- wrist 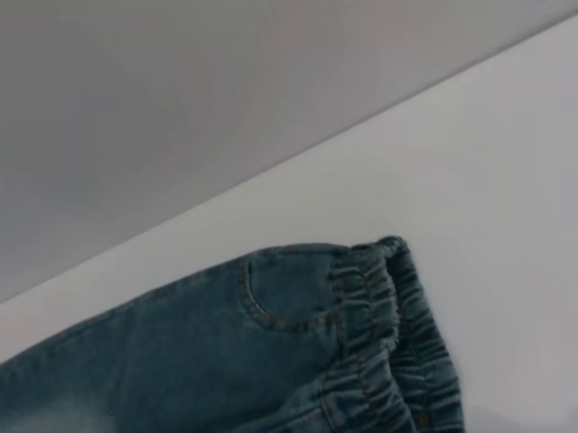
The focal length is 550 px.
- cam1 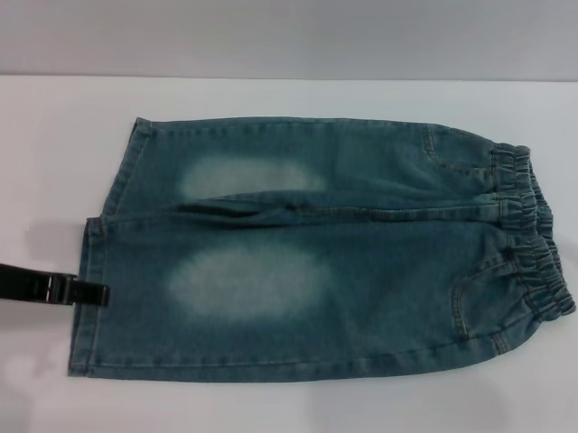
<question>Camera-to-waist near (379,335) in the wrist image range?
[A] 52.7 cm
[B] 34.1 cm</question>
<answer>[B] 34.1 cm</answer>
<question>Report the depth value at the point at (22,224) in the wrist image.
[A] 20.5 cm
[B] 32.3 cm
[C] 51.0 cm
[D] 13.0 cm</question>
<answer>[C] 51.0 cm</answer>
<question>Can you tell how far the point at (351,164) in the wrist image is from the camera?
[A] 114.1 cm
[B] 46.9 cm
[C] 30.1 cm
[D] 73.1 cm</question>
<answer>[B] 46.9 cm</answer>
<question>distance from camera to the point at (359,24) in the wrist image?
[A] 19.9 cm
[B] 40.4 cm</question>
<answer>[B] 40.4 cm</answer>
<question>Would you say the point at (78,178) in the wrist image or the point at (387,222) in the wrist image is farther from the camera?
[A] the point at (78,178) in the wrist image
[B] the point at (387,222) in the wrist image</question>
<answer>[A] the point at (78,178) in the wrist image</answer>
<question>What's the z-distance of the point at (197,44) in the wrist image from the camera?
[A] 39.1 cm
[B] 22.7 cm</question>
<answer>[A] 39.1 cm</answer>
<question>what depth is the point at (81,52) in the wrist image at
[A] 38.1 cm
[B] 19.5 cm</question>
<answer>[A] 38.1 cm</answer>
